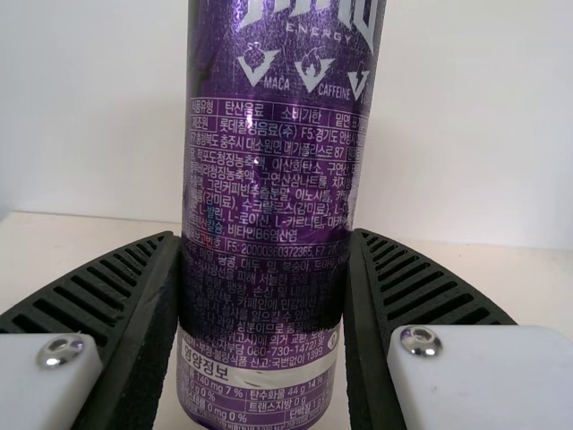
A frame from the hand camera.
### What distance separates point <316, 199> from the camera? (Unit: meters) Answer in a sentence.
Relative to the camera, point <316, 199> sits at a depth of 0.092 meters.

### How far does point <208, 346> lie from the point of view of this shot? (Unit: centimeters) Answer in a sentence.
Point <208, 346> has a depth from the camera of 10.0 centimeters.

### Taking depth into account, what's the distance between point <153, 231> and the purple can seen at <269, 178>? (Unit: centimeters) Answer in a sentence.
The actual distance between point <153, 231> and the purple can seen at <269, 178> is close to 16.5 centimeters.

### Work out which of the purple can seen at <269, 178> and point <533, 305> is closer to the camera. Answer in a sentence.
From the camera's viewpoint, the closer of the purple can seen at <269, 178> and point <533, 305> is the purple can seen at <269, 178>.

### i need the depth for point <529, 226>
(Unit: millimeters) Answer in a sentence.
From where the picture was taken, point <529, 226> is about 269 millimeters away.

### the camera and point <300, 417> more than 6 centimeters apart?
yes

